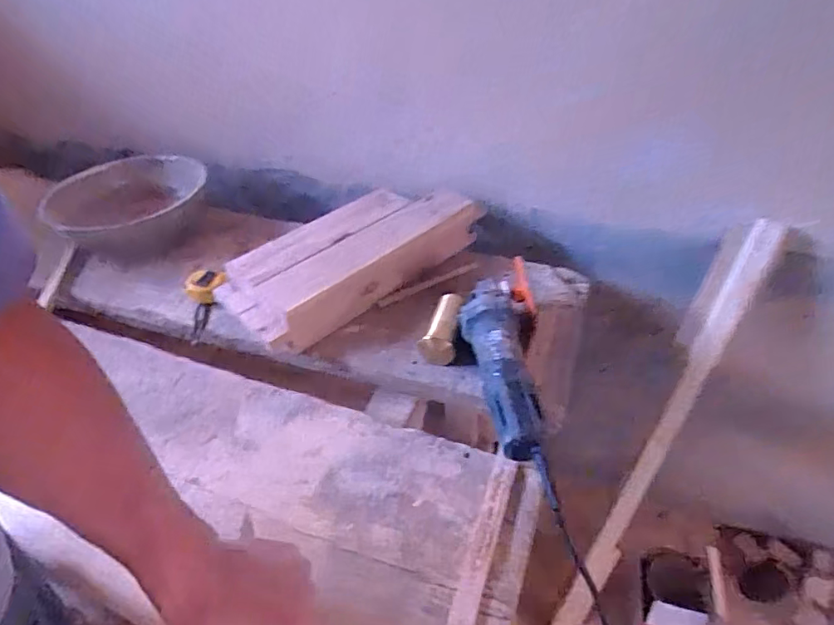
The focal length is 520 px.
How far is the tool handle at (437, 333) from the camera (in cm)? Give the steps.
Opposite edges: (446, 293), (437, 365)
Physical size ~ 10.1 cm
Size in pixels = sqrt((446 - 437)**2 + (365 - 293)**2) = 73 px
Distance from the camera = focal length * physical size / size in pixels = 520 * 10.1 / 73 = 71.9 cm
